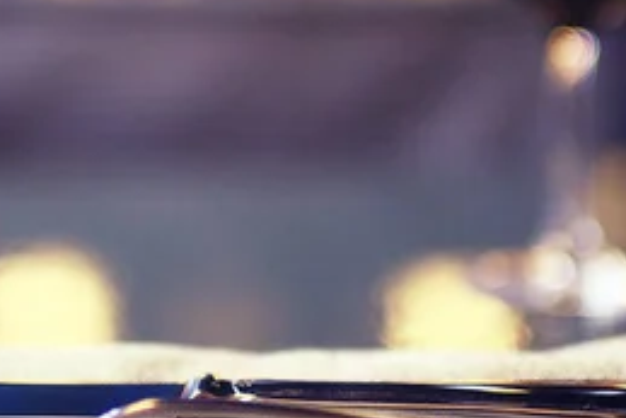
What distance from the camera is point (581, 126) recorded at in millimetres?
904

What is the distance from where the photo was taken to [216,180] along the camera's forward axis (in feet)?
3.52

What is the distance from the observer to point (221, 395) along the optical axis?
0.29 m

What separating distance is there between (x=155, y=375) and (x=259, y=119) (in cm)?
240

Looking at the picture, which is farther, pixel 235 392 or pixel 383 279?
pixel 383 279

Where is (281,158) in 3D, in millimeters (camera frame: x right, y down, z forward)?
(-47, -76, 2393)

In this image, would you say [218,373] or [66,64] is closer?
[218,373]

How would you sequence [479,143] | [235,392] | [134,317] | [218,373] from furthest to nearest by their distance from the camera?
[479,143] → [134,317] → [218,373] → [235,392]

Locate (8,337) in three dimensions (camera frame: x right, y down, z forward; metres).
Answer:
(-0.09, 0.04, 0.49)

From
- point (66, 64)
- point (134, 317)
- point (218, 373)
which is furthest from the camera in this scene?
point (66, 64)

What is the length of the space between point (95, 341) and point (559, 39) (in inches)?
14.6

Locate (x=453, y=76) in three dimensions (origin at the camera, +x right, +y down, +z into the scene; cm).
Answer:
(28, -27, 322)

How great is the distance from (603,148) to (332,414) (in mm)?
2145

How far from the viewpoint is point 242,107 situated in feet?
9.13

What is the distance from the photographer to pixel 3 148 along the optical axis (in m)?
3.02

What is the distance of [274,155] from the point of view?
244cm

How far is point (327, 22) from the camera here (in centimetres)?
326

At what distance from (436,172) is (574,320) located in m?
0.56

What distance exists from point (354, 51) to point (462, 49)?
0.25 meters

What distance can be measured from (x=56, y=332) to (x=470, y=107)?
8.14 feet

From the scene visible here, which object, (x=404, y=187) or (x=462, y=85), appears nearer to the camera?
(x=404, y=187)

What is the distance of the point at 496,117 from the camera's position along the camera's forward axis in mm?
2551

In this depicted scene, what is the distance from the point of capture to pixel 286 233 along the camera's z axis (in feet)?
2.46
